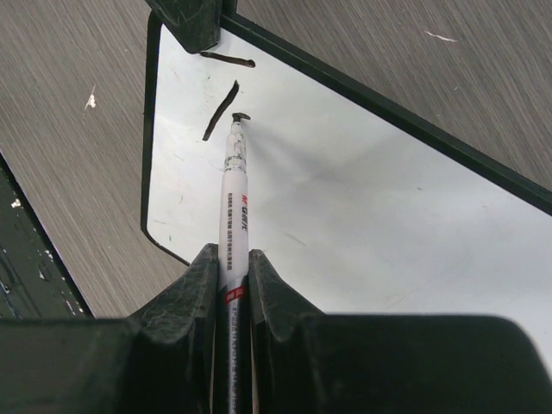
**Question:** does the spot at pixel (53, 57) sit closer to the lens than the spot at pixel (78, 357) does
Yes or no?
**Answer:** No

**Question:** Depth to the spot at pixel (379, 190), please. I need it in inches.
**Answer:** 6.6

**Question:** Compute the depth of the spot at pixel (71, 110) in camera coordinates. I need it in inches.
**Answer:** 12.4

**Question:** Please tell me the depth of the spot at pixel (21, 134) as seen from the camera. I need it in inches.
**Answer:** 12.5

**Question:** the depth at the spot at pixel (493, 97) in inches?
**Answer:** 12.2

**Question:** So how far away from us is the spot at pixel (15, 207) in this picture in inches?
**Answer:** 12.6

